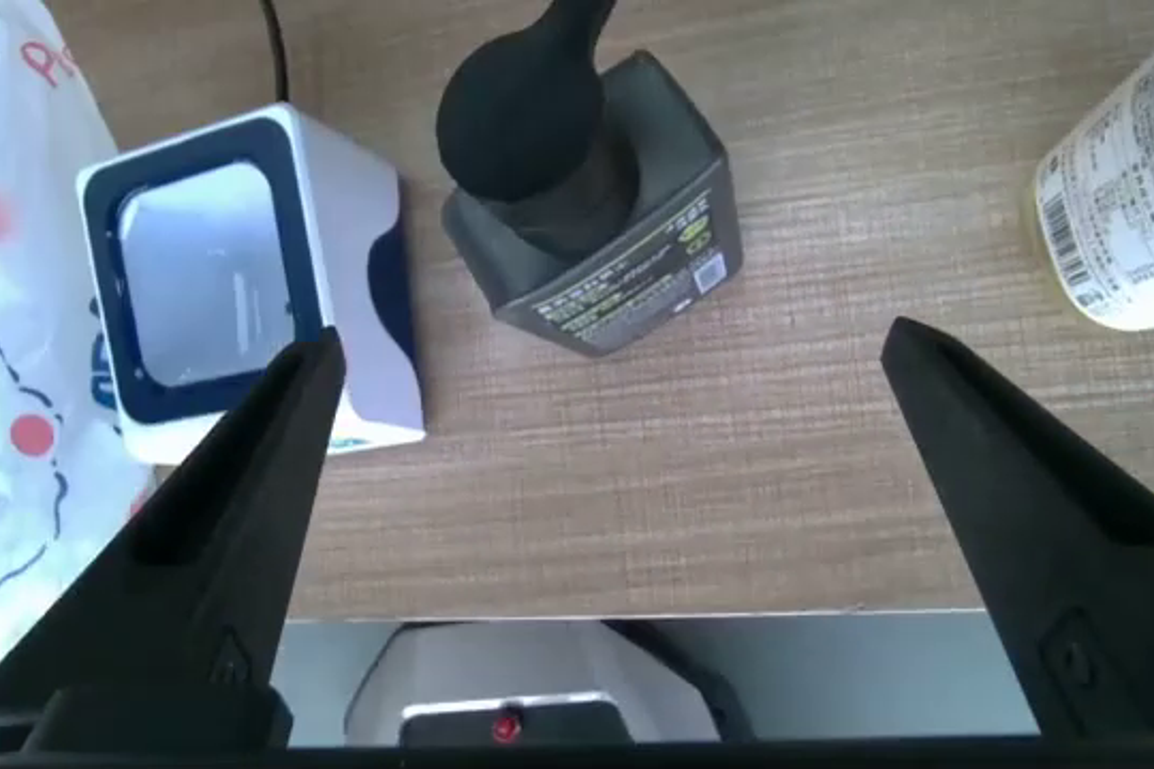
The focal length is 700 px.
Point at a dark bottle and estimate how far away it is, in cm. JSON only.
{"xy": [588, 210], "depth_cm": 13.9}
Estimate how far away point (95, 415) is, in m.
0.27
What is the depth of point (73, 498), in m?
0.27
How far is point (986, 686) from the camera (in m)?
0.88
